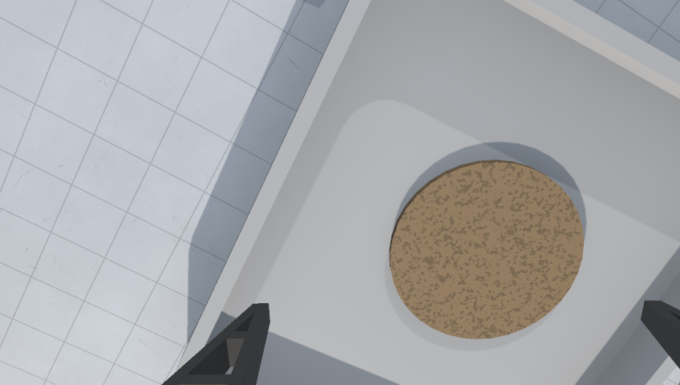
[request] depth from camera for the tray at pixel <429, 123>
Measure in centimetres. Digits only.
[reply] 21.8
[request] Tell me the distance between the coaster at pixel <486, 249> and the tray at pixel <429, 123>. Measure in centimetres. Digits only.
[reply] 6.3
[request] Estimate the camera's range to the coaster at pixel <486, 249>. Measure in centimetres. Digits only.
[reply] 23.2
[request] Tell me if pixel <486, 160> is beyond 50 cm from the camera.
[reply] No.
